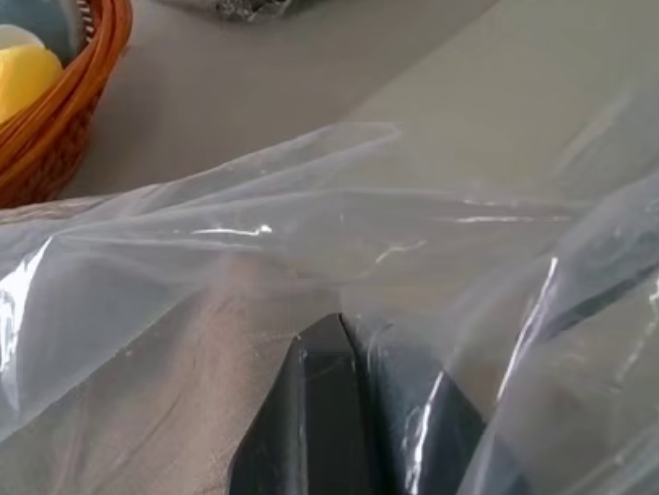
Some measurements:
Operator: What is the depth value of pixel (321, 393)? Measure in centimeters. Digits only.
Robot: 7.1
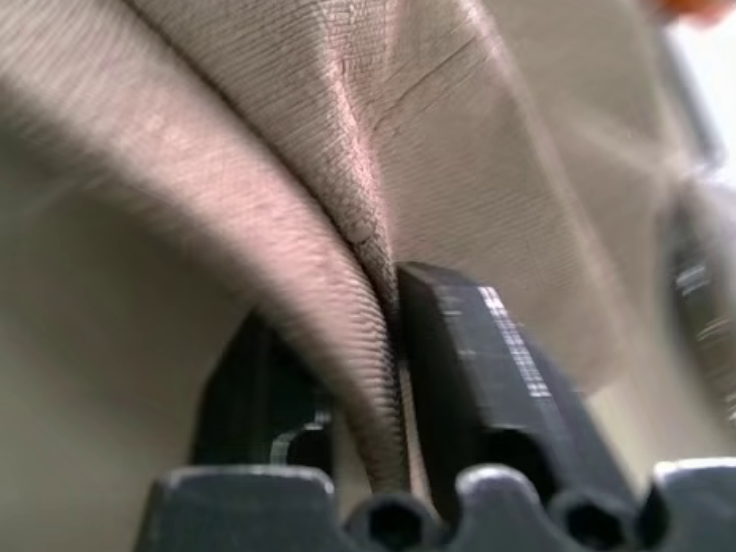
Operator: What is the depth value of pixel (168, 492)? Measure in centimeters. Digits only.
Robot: 5.3
